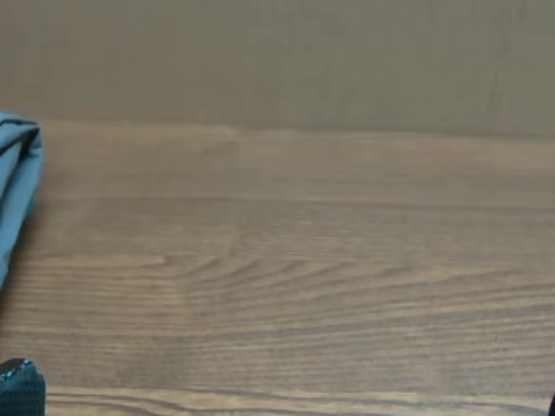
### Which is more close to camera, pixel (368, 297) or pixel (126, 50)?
Pixel (368, 297) is nearer.

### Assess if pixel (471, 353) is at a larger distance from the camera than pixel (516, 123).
no

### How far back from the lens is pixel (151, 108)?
61.7 cm.

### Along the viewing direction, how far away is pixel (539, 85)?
About 58.5 cm.

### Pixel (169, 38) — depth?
About 57.6 cm.

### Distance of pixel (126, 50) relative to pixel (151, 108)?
~6.8 cm

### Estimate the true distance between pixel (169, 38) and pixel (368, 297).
It comes to 36.4 cm.

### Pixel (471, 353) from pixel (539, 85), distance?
It comes to 38.5 cm.

